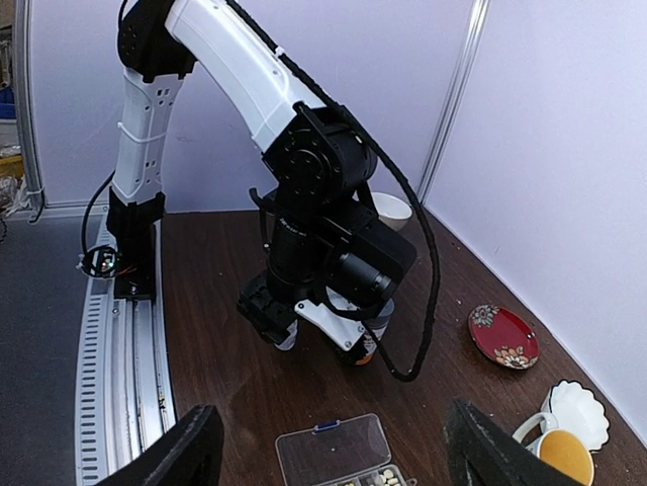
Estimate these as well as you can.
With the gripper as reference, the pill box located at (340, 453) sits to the right.
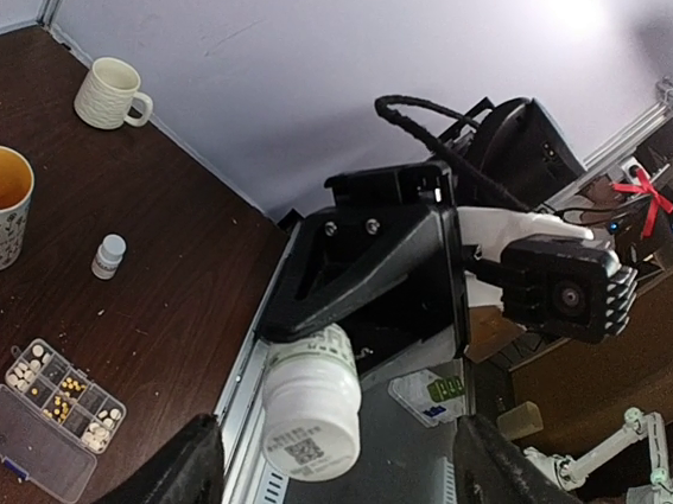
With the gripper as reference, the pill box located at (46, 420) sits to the left.
